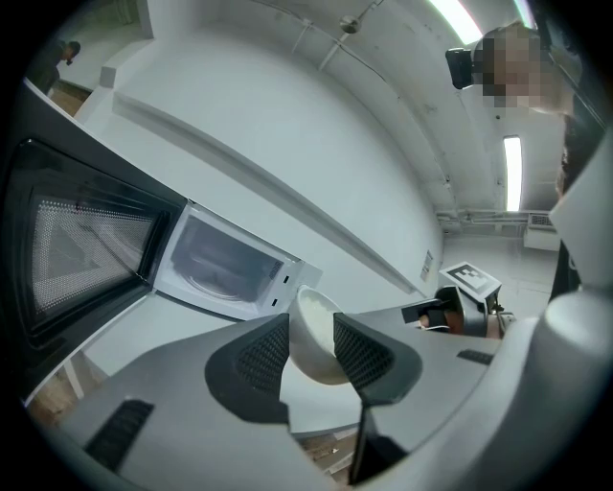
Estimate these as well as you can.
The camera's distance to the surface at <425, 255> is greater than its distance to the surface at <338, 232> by 0.832 m.
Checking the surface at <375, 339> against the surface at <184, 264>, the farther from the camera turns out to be the surface at <184, 264>.
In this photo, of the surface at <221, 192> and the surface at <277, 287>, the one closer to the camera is the surface at <277, 287>.
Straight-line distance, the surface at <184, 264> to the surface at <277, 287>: 0.327 m.
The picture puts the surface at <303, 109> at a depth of 1.074 m.
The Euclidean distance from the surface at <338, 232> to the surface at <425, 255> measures 2.139 m.
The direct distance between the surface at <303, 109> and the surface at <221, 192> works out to 1.073 m.
